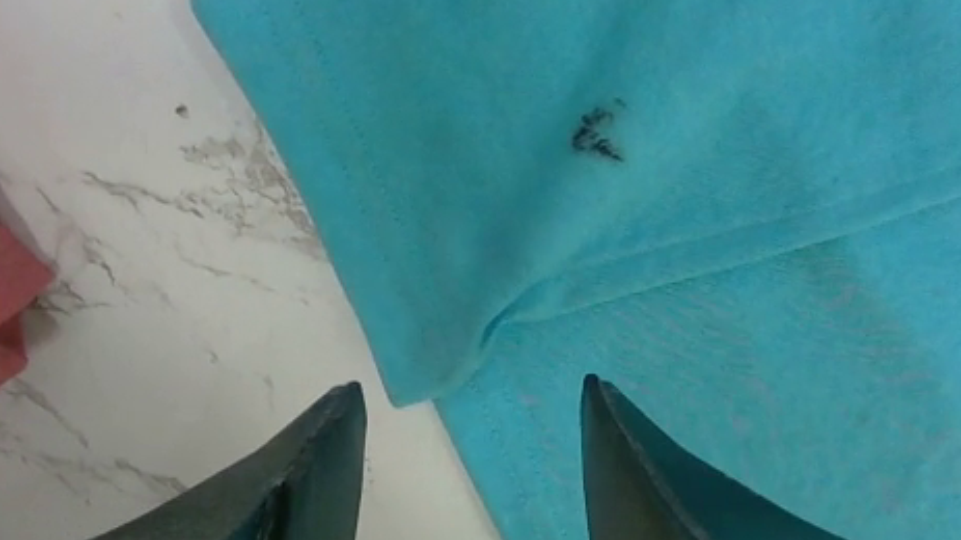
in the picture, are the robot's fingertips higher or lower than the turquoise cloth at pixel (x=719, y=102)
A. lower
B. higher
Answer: A. lower
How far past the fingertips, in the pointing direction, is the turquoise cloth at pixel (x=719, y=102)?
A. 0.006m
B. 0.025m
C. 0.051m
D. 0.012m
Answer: C. 0.051m
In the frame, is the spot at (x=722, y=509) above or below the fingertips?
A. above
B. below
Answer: B. below
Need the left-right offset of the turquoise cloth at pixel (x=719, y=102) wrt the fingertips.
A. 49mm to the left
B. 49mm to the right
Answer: B. 49mm to the right
